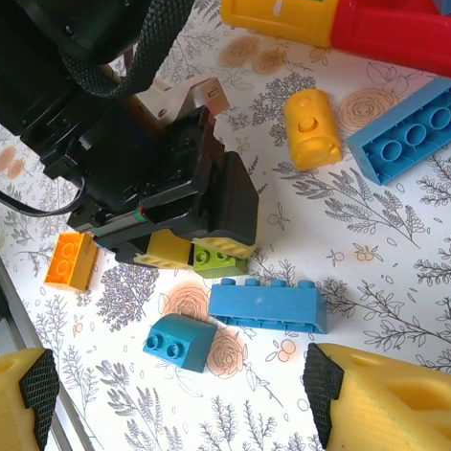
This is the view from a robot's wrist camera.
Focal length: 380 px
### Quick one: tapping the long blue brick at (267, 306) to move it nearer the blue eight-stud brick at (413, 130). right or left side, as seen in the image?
Left.

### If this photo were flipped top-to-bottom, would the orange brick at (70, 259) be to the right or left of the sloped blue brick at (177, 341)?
Left.

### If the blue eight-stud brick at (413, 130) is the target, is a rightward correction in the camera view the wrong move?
No.

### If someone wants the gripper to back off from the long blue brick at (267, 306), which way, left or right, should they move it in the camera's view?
Left.

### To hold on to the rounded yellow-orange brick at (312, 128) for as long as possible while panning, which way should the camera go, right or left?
Right.

